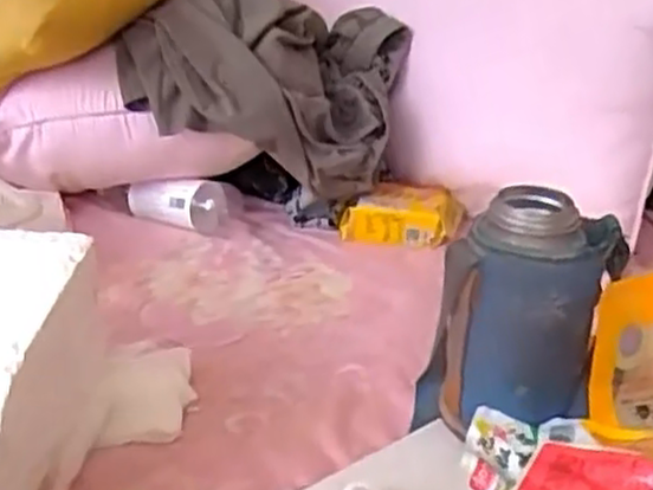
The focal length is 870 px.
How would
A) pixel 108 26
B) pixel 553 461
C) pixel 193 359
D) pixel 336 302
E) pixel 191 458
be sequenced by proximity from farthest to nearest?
pixel 108 26 → pixel 336 302 → pixel 193 359 → pixel 191 458 → pixel 553 461

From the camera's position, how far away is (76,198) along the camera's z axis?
1110 mm

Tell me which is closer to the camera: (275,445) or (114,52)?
(275,445)

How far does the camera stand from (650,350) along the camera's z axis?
0.590m

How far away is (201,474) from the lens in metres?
0.643

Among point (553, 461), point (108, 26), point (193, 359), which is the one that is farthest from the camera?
point (108, 26)

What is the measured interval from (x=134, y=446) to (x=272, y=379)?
0.139 meters

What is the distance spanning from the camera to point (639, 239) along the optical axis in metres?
0.975

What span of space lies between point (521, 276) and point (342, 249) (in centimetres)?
48.0

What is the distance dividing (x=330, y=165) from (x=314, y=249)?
11.1cm

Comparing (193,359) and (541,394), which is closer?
(541,394)

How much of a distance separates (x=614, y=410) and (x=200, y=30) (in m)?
0.612

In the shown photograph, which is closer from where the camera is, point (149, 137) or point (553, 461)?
point (553, 461)

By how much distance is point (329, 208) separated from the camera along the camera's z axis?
41.29 inches

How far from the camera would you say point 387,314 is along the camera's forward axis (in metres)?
0.845

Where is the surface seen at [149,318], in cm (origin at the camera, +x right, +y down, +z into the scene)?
(-17.5, 7.3, 85.9)

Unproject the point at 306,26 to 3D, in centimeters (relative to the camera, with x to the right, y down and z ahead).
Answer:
(-2.3, -26.0, 102.2)

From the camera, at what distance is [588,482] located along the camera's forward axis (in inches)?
20.11

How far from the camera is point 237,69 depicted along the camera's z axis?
38.51 inches

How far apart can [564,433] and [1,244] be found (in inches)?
17.01

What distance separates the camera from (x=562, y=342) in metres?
0.560

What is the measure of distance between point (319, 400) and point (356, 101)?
16.35 inches

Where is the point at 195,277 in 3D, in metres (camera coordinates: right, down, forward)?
(-0.141, 0.035, 0.935)
